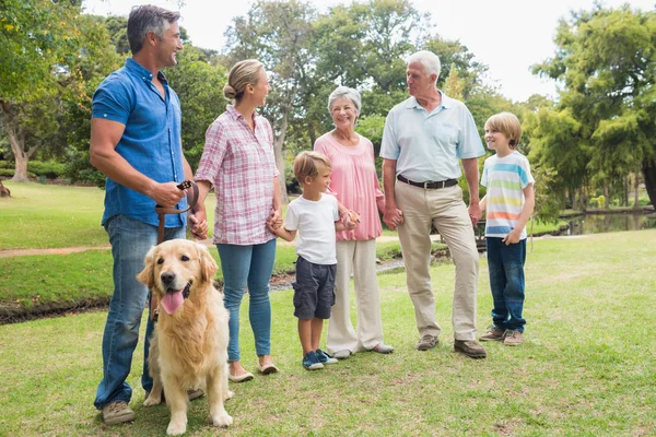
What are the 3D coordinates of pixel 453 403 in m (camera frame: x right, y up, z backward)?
(0.85, -1.25, -3.72)

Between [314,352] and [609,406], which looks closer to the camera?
[609,406]

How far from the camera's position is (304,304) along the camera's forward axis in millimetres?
4531

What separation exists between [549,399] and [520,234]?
1863 mm

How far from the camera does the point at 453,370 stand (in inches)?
175

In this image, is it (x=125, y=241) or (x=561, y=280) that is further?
(x=561, y=280)

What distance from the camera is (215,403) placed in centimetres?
354

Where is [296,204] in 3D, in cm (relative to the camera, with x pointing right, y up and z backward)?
(-26, 11, -462)

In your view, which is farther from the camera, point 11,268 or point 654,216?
point 654,216

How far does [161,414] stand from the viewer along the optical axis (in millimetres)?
3736

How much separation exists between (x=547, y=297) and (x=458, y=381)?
4244mm

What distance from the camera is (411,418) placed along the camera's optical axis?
351cm

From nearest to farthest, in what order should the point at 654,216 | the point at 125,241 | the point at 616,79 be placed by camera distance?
the point at 125,241 < the point at 616,79 < the point at 654,216

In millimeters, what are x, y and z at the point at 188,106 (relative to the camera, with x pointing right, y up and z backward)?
(-4927, 3961, -19469)

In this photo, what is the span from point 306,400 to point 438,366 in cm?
127

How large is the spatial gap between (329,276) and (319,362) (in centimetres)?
74

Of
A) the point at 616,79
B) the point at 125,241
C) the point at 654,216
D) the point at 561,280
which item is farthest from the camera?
the point at 654,216

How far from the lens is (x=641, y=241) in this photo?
1675 cm

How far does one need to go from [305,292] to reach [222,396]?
119 cm

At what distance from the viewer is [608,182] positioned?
1183 inches

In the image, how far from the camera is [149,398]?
3.93m

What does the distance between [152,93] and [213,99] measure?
688 inches

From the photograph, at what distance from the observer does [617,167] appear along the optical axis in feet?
92.7
